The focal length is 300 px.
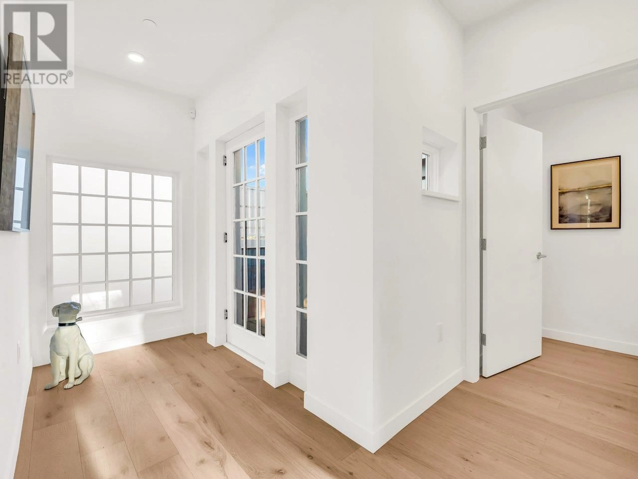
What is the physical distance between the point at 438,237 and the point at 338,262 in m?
0.79

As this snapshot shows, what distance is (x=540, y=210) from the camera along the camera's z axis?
2.77 m

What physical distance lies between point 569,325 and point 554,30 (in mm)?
2880

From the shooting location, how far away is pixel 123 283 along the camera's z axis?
3.06m

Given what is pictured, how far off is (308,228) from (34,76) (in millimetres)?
2695

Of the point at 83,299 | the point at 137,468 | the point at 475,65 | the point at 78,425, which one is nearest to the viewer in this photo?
the point at 137,468

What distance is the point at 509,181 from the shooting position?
249 centimetres

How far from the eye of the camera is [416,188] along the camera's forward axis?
1.86 meters

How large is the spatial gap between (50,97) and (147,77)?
0.81 meters

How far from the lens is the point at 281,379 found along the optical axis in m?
2.25

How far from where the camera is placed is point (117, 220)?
3033 mm

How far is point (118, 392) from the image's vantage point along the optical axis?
2.15m

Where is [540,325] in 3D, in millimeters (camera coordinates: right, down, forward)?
(2041, 795, 2789)

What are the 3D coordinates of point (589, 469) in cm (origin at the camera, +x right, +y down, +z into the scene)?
(128, 109, 143)

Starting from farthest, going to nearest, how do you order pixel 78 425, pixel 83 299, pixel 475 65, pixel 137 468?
pixel 83 299, pixel 475 65, pixel 78 425, pixel 137 468

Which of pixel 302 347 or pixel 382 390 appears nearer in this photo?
pixel 382 390

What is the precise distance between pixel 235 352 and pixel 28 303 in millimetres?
1733

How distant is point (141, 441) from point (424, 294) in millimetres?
1822

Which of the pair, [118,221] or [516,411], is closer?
[516,411]

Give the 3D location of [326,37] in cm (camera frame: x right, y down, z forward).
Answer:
(4, -122, 183)

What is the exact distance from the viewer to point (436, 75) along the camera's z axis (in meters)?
2.03

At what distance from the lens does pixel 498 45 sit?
213 centimetres
